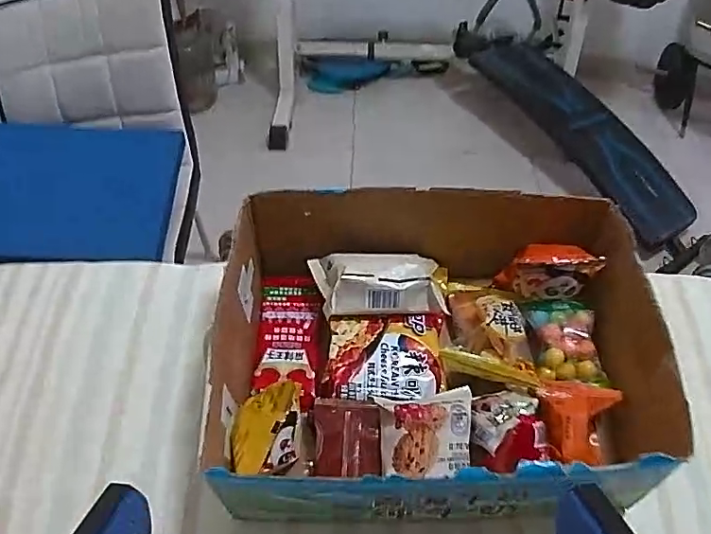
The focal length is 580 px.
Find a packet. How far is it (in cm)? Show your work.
Position in the image: (427, 435)
Endpoints: (381, 438), (469, 430)
Size in the image = sqrt((469 - 381)**2 + (438 - 430)**2) = 88 px
Physical size ~ 6.9 cm
Depth = focal length * physical size / size in the image = 580 * 6.9 / 88 = 45.5 cm
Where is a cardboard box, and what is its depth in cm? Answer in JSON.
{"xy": [469, 229], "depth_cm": 51.8}
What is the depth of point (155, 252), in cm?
92.6
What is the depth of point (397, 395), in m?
0.455
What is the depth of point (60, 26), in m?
0.901
